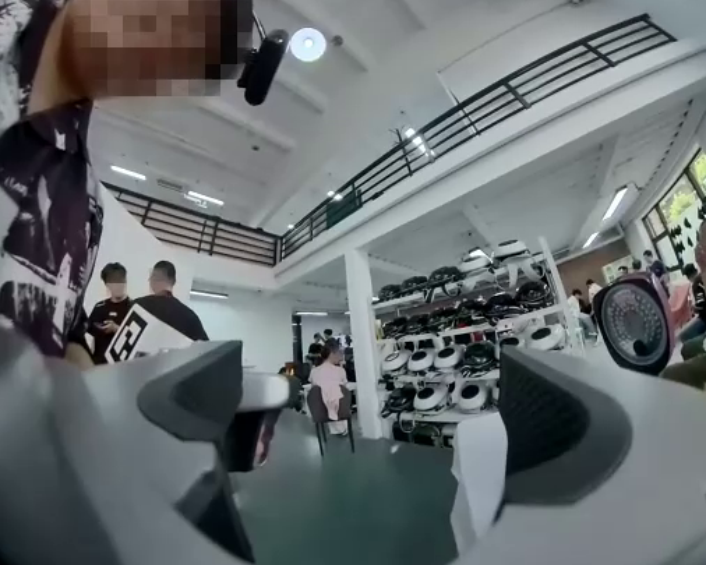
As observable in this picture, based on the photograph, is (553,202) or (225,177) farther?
(225,177)

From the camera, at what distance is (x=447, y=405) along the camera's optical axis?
198.9 cm

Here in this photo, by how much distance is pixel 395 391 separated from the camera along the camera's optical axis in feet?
7.834

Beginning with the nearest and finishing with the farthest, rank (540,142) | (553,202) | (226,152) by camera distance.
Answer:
(540,142) → (553,202) → (226,152)

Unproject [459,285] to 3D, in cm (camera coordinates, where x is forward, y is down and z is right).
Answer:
(181.3, 4.6, 97.7)

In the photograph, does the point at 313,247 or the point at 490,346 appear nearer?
the point at 490,346

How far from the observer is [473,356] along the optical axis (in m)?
1.743

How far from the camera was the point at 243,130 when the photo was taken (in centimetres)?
392.3

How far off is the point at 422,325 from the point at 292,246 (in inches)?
136.84

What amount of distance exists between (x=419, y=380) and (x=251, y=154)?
19.813 ft

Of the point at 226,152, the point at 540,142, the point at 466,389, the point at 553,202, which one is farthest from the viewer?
the point at 226,152

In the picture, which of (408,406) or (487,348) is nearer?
(487,348)

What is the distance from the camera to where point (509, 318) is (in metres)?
1.486

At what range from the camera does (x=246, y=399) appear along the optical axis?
0.132 metres

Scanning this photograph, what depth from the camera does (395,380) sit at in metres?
2.210

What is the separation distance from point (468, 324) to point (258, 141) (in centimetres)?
571.3

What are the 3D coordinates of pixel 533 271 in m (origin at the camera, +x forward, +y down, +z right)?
(1.342, -0.040, 1.418)

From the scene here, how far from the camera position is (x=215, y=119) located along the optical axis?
349.0cm

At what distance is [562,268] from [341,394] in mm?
7238

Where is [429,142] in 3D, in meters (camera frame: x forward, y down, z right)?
(2.413, -1.916, 1.053)

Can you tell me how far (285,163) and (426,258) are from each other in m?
4.519

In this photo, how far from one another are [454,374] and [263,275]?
403.5 centimetres

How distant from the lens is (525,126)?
1.220 metres
